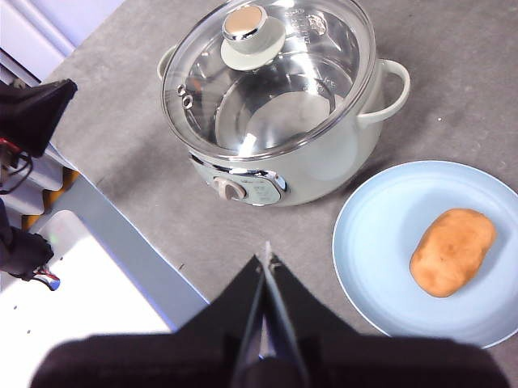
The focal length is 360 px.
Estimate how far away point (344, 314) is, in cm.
39.4
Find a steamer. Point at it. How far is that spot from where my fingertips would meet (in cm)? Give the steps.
Where the fingertips would meet: pixel (265, 263), depth: about 13.4 cm
Steamer: pixel (340, 153), depth: about 38.0 cm
Forward = object depth - fingertip depth = 38.0 - 13.4 = 24.6 cm
Right of the fingertips: about 7.8 cm
Down from the fingertips: about -6.7 cm
Distance = sqrt(forward^2 + right^2 + down^2) = sqrt(24.6^2 + 7.8^2 + (-6.7)^2) = 26.7 cm
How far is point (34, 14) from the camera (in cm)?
122.6
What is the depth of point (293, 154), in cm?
35.0
